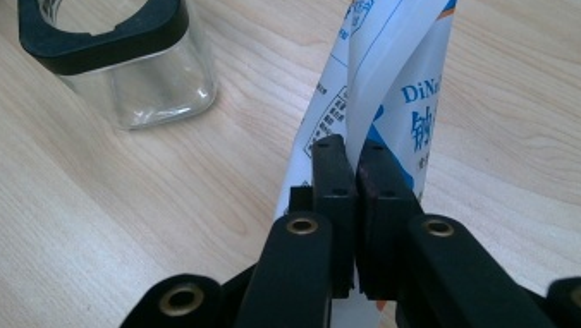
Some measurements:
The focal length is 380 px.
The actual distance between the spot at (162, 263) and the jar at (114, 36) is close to 11.9 centimetres.
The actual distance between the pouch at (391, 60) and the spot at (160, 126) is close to 18.7 centimetres.
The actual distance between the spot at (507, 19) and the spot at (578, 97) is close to 7.1 centimetres.
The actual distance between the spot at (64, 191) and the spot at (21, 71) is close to 10.3 centimetres.
